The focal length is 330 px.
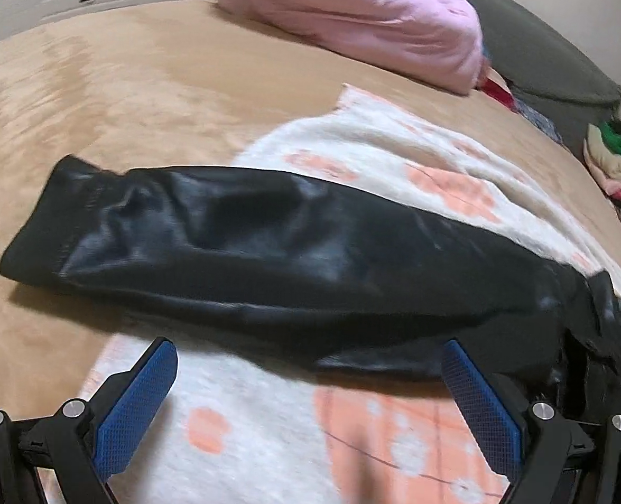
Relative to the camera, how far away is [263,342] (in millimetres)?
159

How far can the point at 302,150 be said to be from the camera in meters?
0.31

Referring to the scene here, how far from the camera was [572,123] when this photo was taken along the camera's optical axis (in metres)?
1.34

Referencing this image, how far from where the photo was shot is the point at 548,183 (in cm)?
65.4

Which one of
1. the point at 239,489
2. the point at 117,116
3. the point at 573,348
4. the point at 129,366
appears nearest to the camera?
the point at 239,489

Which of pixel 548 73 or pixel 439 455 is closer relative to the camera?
pixel 439 455

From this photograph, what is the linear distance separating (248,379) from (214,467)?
0.162ft

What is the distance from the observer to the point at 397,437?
15.7cm

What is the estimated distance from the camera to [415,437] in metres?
0.16

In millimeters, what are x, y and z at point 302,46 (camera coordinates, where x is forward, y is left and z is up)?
(666, 18, 489)

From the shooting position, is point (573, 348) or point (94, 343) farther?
point (573, 348)

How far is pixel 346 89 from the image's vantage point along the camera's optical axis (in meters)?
0.49

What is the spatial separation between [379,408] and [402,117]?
44.9 centimetres

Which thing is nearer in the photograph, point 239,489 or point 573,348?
point 239,489

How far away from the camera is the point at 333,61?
2.128 feet

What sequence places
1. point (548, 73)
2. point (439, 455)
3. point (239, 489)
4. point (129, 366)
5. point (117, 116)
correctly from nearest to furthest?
point (239, 489), point (129, 366), point (439, 455), point (117, 116), point (548, 73)

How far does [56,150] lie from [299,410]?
0.29 m

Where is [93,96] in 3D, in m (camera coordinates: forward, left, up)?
(0.292, 0.257, 0.185)

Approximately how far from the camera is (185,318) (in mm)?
147

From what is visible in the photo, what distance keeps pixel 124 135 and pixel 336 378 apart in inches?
10.91

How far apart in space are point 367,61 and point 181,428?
0.86 m

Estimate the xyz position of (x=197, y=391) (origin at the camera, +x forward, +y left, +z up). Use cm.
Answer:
(13.8, 5.4, -6.6)

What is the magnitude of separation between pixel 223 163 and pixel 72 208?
0.15 meters
